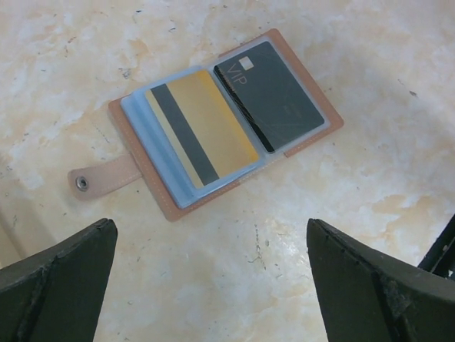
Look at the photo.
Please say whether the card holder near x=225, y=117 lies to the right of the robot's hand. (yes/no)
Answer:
yes
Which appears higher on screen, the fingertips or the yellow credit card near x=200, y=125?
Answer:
the yellow credit card near x=200, y=125
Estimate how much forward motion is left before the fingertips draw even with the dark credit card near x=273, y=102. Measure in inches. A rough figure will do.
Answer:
5
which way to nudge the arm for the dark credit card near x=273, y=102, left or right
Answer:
right
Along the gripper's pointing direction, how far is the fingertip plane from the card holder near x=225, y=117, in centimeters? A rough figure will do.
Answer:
12
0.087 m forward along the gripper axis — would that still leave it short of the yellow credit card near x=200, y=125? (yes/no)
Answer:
yes
